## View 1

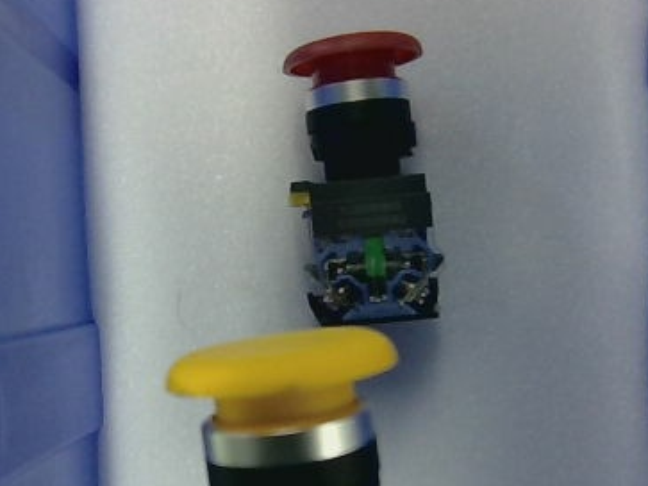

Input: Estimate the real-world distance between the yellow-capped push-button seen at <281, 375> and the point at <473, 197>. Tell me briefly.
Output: Close to 14.1 cm.
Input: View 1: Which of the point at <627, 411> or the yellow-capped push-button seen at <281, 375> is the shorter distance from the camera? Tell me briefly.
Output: Looks like the yellow-capped push-button seen at <281, 375>.
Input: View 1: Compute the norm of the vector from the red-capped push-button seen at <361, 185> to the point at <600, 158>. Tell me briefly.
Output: Just about 8.0 cm.
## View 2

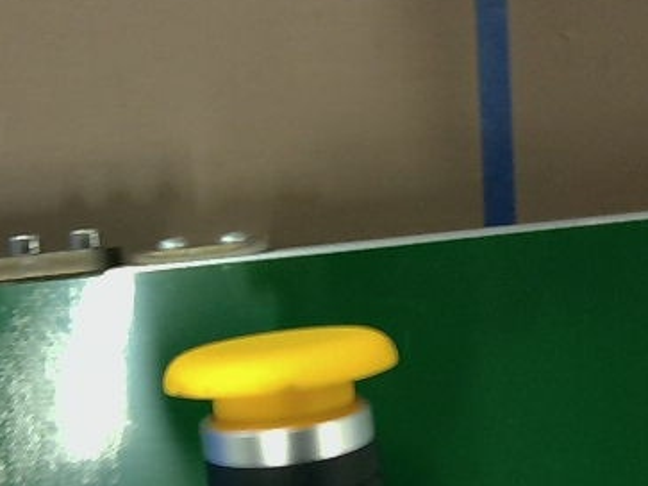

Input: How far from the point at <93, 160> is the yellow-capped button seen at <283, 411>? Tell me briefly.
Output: roughly 15.3 cm
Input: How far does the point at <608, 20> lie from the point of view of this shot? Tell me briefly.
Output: That's 26.9 cm.
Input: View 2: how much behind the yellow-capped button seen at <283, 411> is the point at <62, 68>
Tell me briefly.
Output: The point at <62, 68> is 12.6 cm farther back.
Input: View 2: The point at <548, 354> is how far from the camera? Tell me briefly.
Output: The camera is 20.1 cm from the point at <548, 354>.
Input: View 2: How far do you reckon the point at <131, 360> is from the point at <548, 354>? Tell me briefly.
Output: Somewhere around 10.0 cm.
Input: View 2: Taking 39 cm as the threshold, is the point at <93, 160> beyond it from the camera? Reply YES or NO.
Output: NO.
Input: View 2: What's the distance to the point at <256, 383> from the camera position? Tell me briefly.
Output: Its depth is about 13.1 cm.
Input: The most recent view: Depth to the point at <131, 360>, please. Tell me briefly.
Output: The depth is 19.4 cm.
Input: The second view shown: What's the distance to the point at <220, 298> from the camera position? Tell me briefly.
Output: The point at <220, 298> sits about 19.5 cm away.
